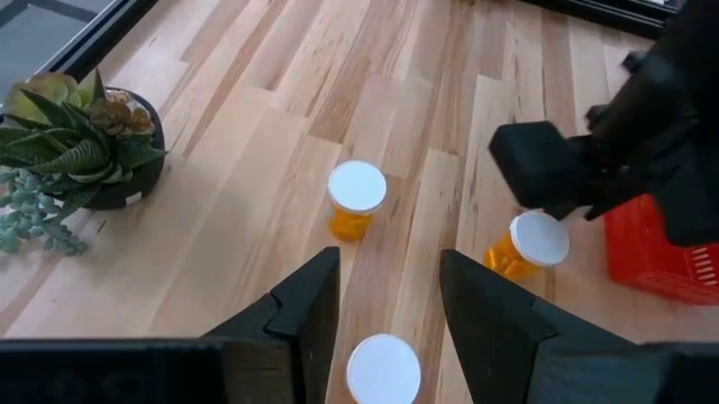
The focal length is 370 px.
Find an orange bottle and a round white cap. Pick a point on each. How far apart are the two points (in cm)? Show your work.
Orange bottle: at (357, 184), depth ≈ 28.0 cm
Round white cap: at (383, 368), depth ≈ 21.9 cm
Gap across the image ≈ 11.6 cm
Depth gap = 28.0 - 21.9 = 6.1 cm
Distance = sqrt(gap across the image^2 + depth gap^2) = sqrt(11.6^2 + 6.1^2) = 13.1 cm
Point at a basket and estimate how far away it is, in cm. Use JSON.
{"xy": [657, 274], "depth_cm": 30.7}
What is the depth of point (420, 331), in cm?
29.9
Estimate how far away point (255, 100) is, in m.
0.390
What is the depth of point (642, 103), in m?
0.211
